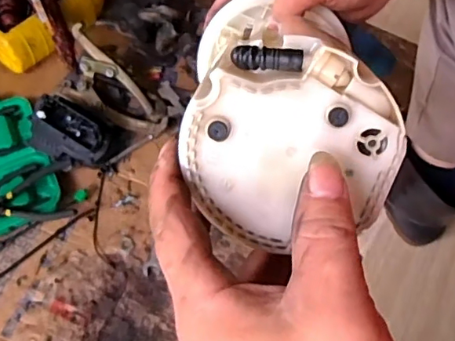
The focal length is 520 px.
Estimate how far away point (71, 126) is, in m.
0.737
